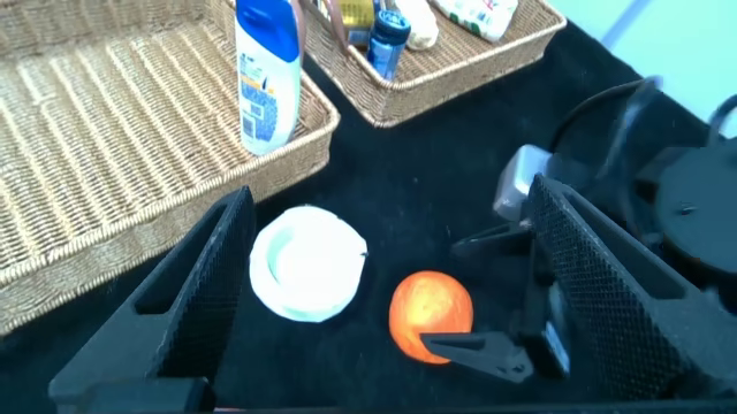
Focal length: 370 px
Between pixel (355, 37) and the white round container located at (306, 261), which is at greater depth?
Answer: I think pixel (355, 37).
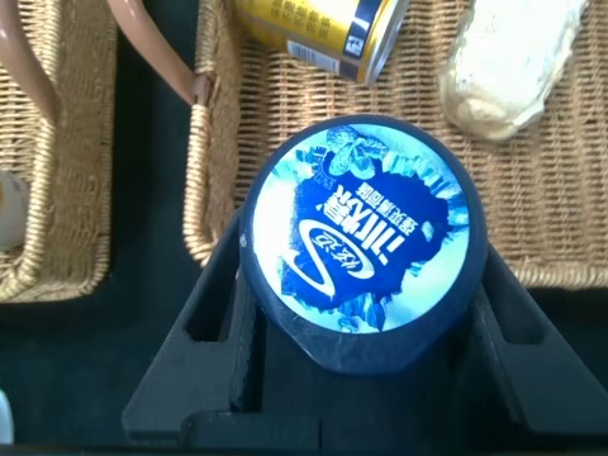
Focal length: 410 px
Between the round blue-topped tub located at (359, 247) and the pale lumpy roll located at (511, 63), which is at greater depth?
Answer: I think the pale lumpy roll.
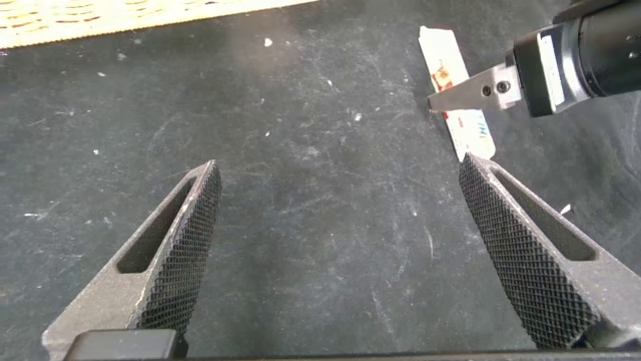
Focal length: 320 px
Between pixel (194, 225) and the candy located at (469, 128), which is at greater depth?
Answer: I think the candy located at (469, 128).
